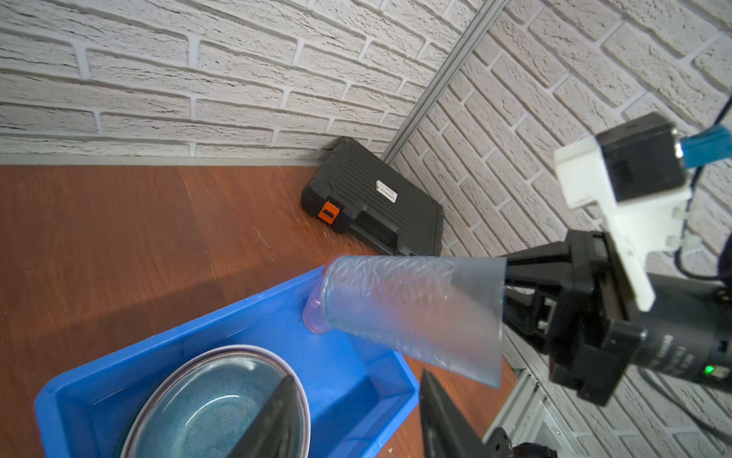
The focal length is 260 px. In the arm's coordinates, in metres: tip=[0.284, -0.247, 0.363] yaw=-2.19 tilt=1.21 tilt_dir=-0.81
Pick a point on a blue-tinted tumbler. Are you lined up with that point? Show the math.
Blue-tinted tumbler: at (412, 313)
Spot straight below the gripper: (229, 449)
Offset right in the image: about 0.064 m
Offset up in the image: about 0.057 m
Image right, in the arm's axes = (cos(yaw), sin(yaw)) = (cos(-2.19), sin(-2.19)) = (-0.580, -0.814)
Image up, in the arm's axes = (-sin(yaw), cos(yaw)) = (0.814, -0.580)
Move = offset right * image right + offset up * image up = 0.064 * (-0.580, -0.814) + 0.057 * (0.814, -0.580) = (0.009, -0.085) m
Target = tip + move = (0.284, -0.247) + (0.009, -0.085) = (0.293, -0.332) m
Distance to move = sqrt(0.009^2 + (-0.085)^2) = 0.085 m
Lined up (within 0.02 m)? 0.085 >= 0.02, so no
